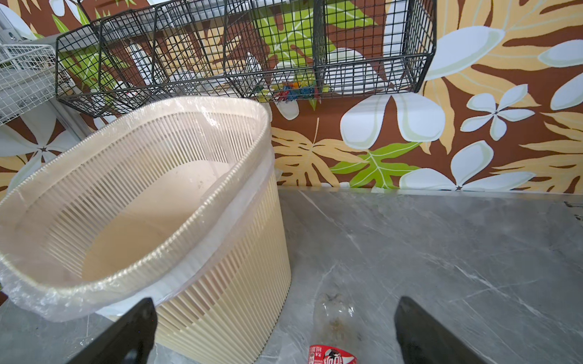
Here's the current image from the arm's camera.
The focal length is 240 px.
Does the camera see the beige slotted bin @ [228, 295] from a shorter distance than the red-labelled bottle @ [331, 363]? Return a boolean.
True
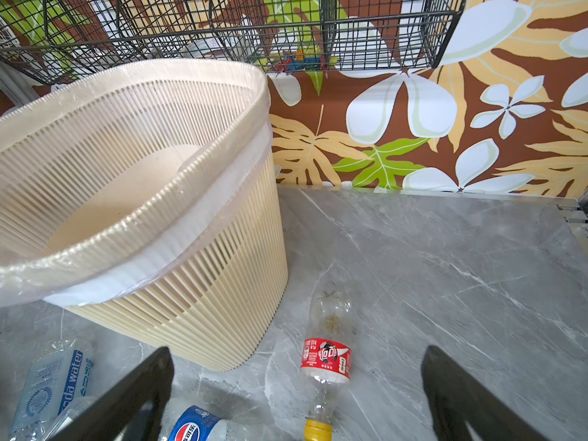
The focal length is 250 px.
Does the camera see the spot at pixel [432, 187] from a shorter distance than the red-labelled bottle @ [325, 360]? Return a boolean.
False
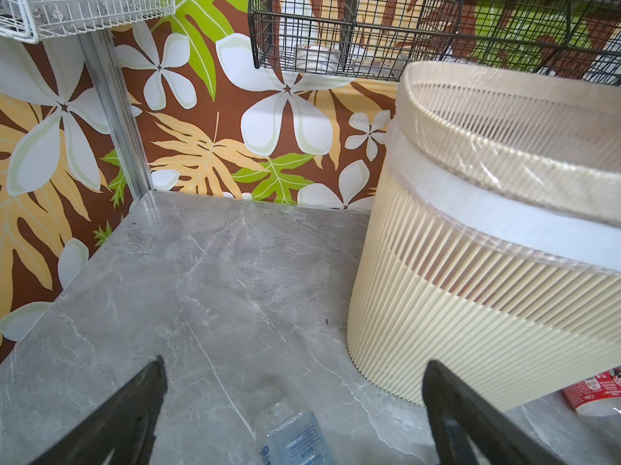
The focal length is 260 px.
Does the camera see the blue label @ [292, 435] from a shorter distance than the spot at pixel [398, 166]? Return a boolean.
False
